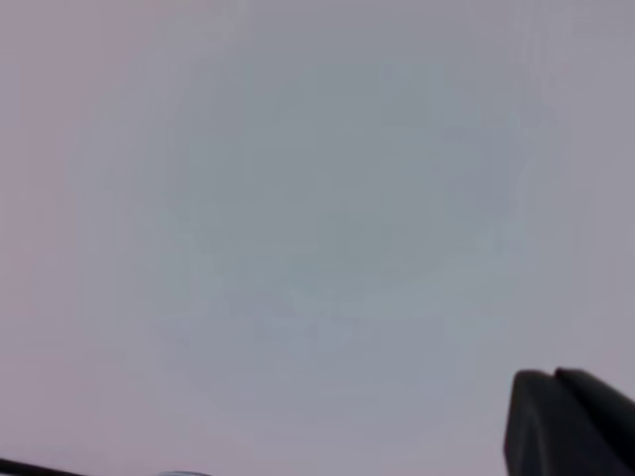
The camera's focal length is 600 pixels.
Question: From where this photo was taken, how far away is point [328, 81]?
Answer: Roughly 32.5 cm.

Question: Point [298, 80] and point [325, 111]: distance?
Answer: Roughly 2.2 cm.

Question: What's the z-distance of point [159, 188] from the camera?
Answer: Roughly 35.1 cm.

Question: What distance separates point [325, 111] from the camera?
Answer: Roughly 33.0 cm.

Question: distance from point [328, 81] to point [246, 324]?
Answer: Roughly 15.5 cm.

